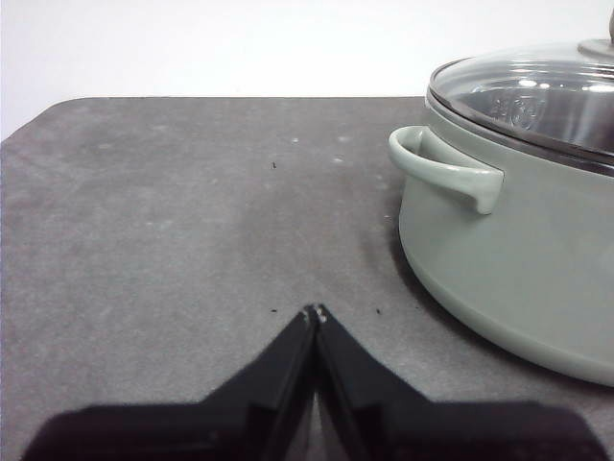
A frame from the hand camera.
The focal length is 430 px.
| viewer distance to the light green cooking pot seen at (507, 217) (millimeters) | 225 |
